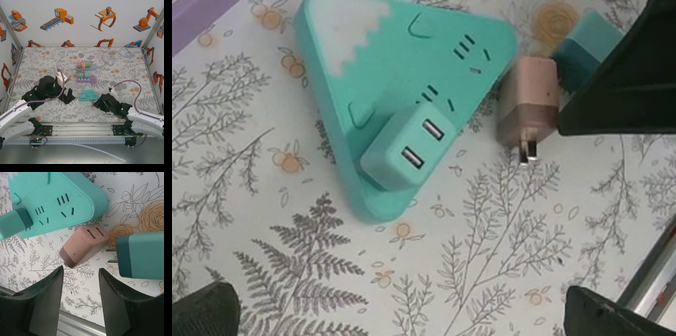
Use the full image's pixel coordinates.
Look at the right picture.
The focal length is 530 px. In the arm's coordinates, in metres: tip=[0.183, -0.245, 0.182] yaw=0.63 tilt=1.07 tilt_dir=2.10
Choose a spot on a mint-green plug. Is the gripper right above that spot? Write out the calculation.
Mint-green plug: at (413, 147)
Going straight down, the gripper lands at: (348, 314)
Gap right in the picture: about 0.024 m
Gap up in the picture: about 0.078 m
Picture right, in the arm's axes = (cos(yaw), sin(yaw)) = (cos(0.63), sin(0.63)) = (0.808, 0.589)
Picture up, in the arm's axes = (-sin(yaw), cos(yaw)) = (-0.589, 0.808)
Move = gap right * picture right + gap up * picture up = 0.024 * (0.808, 0.589) + 0.078 * (-0.589, 0.808) = (-0.027, 0.077) m
New position = tip + move = (0.183, -0.245) + (-0.027, 0.077) = (0.156, -0.168) m
Length of the move = sqrt((-0.027)^2 + 0.077^2) = 0.082 m
Lined up (within 0.02 m)? 0.082 >= 0.02, so no
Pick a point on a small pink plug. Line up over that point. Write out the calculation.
Small pink plug: at (525, 104)
Going straight down, the gripper lands at: (348, 314)
Gap right in the picture: about 0.100 m
Gap up in the picture: about 0.124 m
Picture right, in the arm's axes = (cos(yaw), sin(yaw)) = (cos(0.63), sin(0.63)) = (0.808, 0.589)
Picture up, in the arm's axes = (-sin(yaw), cos(yaw)) = (-0.589, 0.808)
Move = gap right * picture right + gap up * picture up = 0.100 * (0.808, 0.589) + 0.124 * (-0.589, 0.808) = (0.008, 0.159) m
New position = tip + move = (0.183, -0.245) + (0.008, 0.159) = (0.191, -0.086) m
Length of the move = sqrt(0.008^2 + 0.159^2) = 0.159 m
Lined up to begin with (within 0.02 m)? 0.159 >= 0.02, so no
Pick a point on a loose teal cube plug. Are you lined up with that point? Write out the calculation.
Loose teal cube plug: at (592, 38)
Going straight down, the gripper lands at: (348, 314)
Gap right in the picture: about 0.155 m
Gap up in the picture: about 0.180 m
Picture right, in the arm's axes = (cos(yaw), sin(yaw)) = (cos(0.63), sin(0.63)) = (0.808, 0.589)
Picture up, in the arm's axes = (-sin(yaw), cos(yaw)) = (-0.589, 0.808)
Move = gap right * picture right + gap up * picture up = 0.155 * (0.808, 0.589) + 0.180 * (-0.589, 0.808) = (0.019, 0.237) m
New position = tip + move = (0.183, -0.245) + (0.019, 0.237) = (0.202, -0.008) m
Length of the move = sqrt(0.019^2 + 0.237^2) = 0.238 m
Lined up (within 0.02 m)? 0.238 >= 0.02, so no
